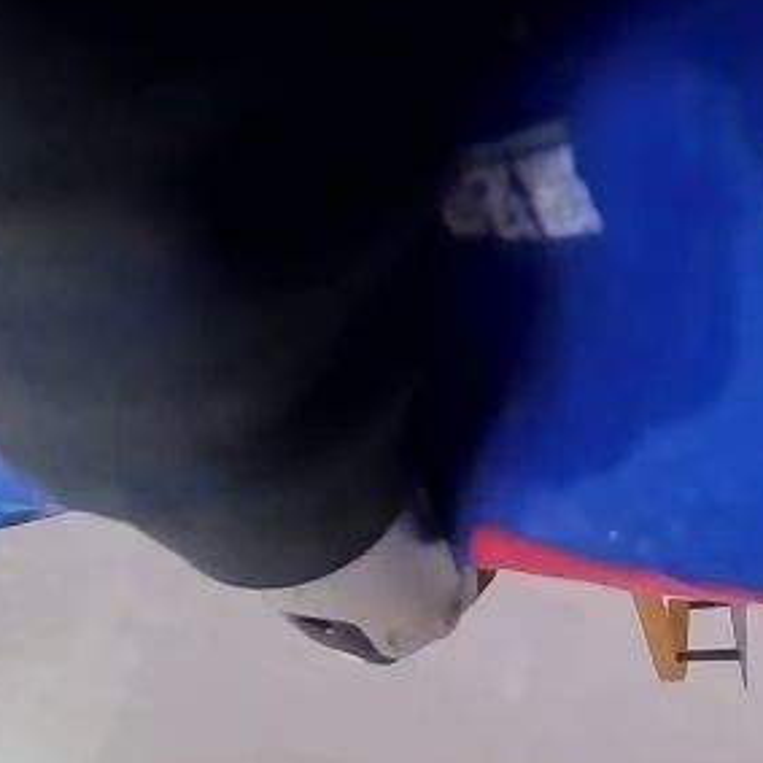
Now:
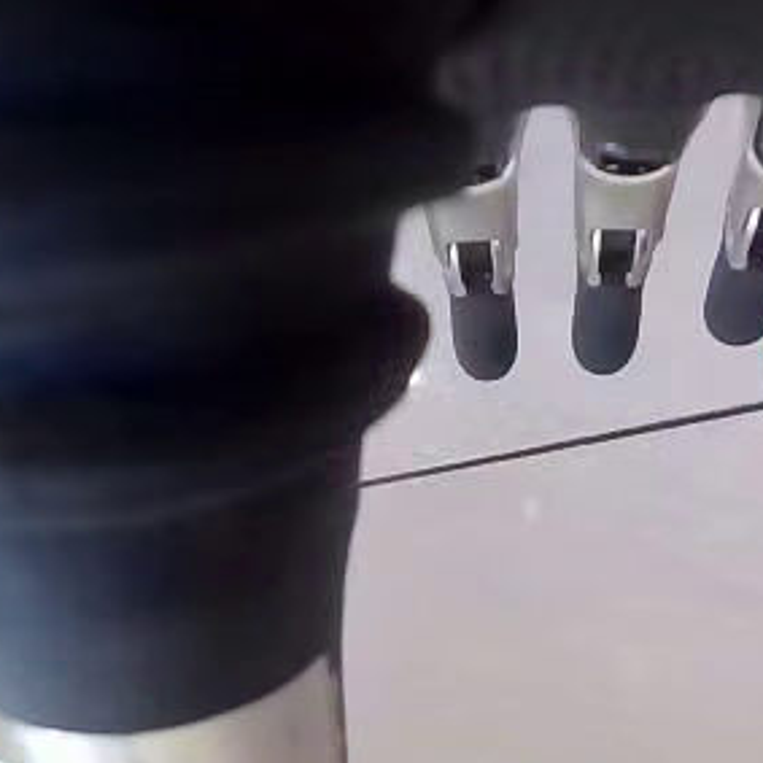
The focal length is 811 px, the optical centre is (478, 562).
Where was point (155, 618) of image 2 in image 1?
on the gripper
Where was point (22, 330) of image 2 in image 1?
on the gripper
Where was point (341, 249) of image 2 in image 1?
on the gripper
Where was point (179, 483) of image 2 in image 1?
on the gripper
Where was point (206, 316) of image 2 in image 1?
on the gripper
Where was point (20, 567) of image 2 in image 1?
on the gripper
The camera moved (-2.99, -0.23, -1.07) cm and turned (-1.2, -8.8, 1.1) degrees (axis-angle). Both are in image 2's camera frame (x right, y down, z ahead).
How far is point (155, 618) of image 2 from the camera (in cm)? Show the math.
Same point in image 1: it moves with the camera, so can't triangulate
Depth by eye ≈ 8.1 cm
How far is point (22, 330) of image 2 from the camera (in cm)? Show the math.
Same point in image 1: it moves with the camera, so can't triangulate
Depth by eye ≈ 5.4 cm
